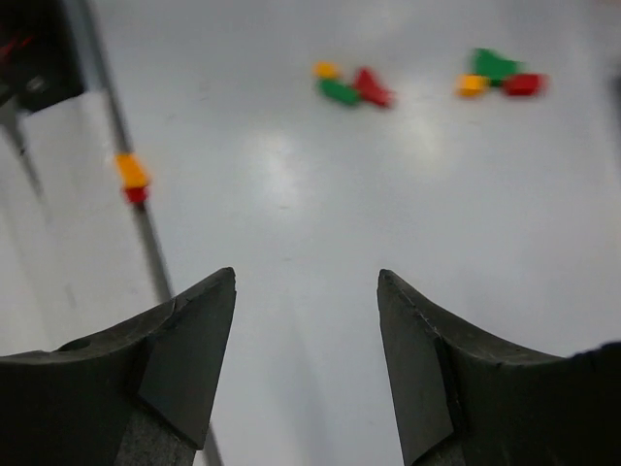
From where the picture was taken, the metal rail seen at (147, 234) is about 339mm away.
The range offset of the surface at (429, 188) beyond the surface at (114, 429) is 227mm.
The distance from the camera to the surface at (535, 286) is 277mm.
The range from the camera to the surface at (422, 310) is 101mm.
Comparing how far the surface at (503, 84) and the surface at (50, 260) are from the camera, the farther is the surface at (50, 260).
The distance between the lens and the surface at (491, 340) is 83mm.
